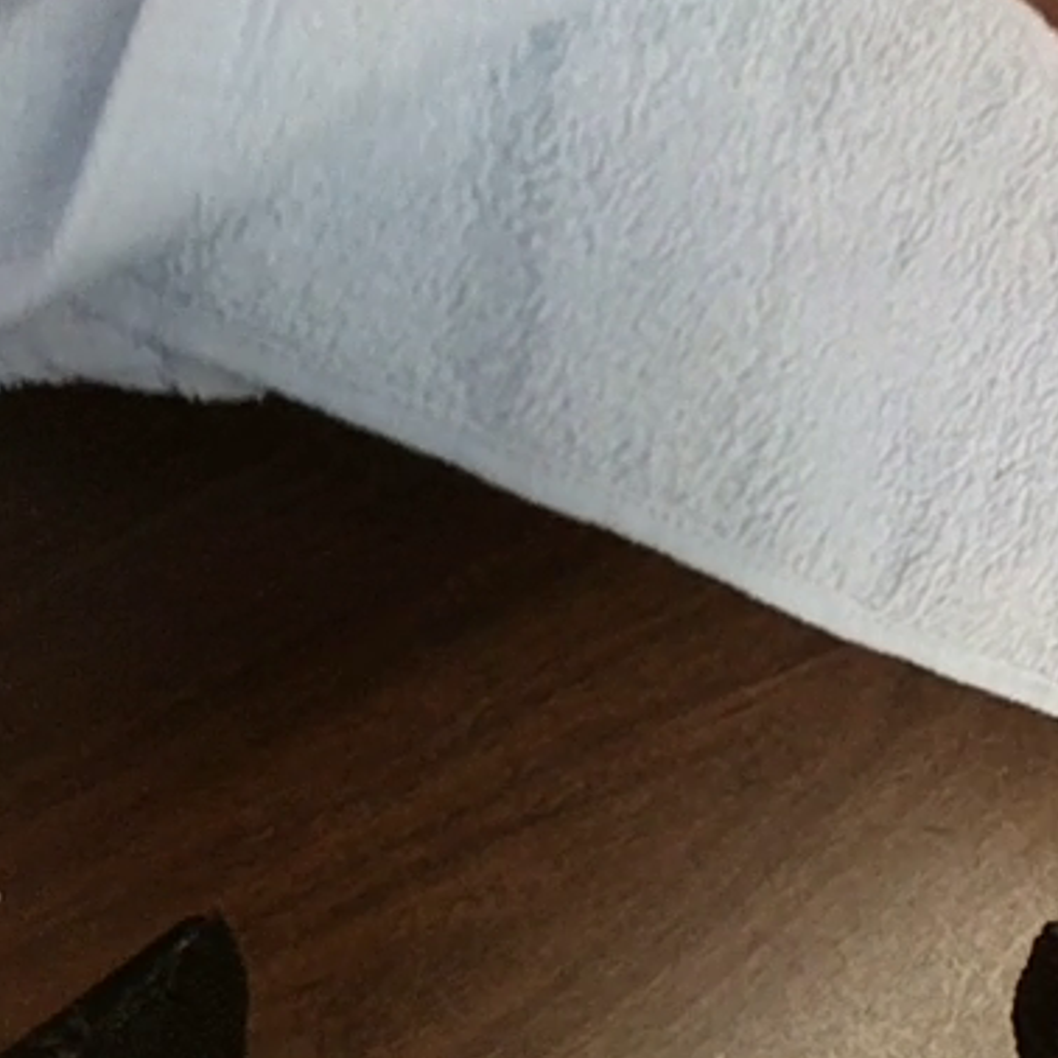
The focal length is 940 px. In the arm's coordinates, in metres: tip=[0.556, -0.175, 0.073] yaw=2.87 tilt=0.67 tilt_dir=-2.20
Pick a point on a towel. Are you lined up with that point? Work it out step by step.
Towel: at (608, 152)
Where the gripper would land, going straight down: (537, 883)
Gap right in the image ≈ -0.001 m
Gap up in the image ≈ 0.106 m
Image right, in the arm's axes = (cos(yaw), sin(yaw)) = (cos(2.87), sin(2.87)) = (-0.963, 0.268)
Image up, in the arm's axes = (-sin(yaw), cos(yaw)) = (-0.268, -0.963)
Move = gap right × image right + gap up × image up = -0.001 × (-0.963, 0.268) + 0.106 × (-0.268, -0.963) = (-0.027, -0.102) m
Target = tip + move = (0.556, -0.175) + (-0.027, -0.102) = (0.529, -0.277) m
Distance to move = √((-0.027)² + (-0.102)²) = 0.106 m
Lined up (within 0.02 m)? 0.106 ≥ 0.02, so no
